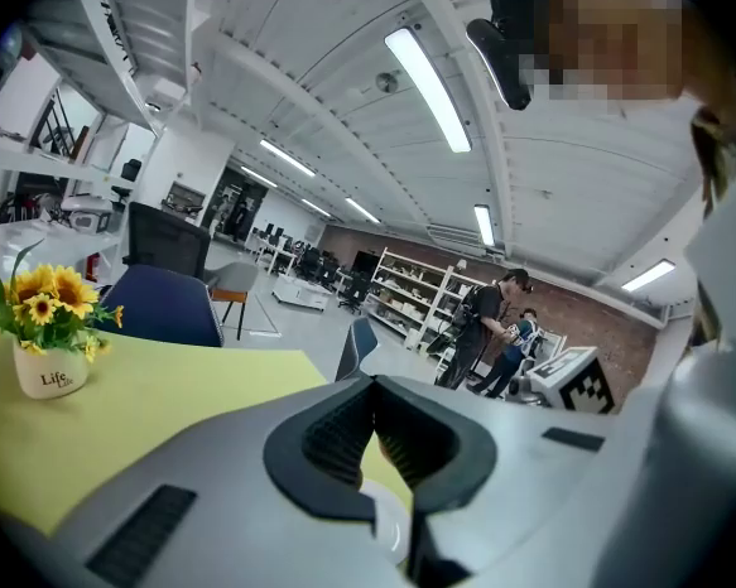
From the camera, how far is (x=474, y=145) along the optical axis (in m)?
1.644

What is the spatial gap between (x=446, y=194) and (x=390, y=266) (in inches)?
87.20

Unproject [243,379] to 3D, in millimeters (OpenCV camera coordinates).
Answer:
(-280, 196, 368)

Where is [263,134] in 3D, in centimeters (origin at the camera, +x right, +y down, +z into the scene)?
(-219.9, -330.7, 291.2)

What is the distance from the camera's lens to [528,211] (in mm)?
2159

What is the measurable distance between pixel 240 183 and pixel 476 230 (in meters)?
6.026

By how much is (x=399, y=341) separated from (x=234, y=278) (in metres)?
3.382

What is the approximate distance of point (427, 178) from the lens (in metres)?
2.715

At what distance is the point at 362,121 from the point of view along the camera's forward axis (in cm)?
196.8

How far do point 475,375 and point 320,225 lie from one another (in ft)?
16.829

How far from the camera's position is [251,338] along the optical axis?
70.74 inches

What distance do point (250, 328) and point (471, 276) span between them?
4333 millimetres

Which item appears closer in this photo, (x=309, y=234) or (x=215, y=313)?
(x=215, y=313)

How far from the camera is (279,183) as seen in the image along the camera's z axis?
14.072 feet

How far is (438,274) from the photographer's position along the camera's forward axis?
14.115 feet

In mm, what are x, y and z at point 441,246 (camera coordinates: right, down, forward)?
(1815, -1163, 4448)

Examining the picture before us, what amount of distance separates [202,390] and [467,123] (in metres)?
2.586

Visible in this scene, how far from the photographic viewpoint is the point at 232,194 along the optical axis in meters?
4.105

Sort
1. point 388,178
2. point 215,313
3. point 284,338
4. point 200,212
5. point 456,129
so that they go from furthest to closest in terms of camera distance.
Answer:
point 200,212, point 388,178, point 284,338, point 456,129, point 215,313

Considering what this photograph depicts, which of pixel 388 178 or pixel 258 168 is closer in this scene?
pixel 388 178

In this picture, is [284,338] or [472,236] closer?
[284,338]

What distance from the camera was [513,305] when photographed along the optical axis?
337.0cm

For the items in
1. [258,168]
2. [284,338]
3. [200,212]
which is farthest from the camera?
[258,168]
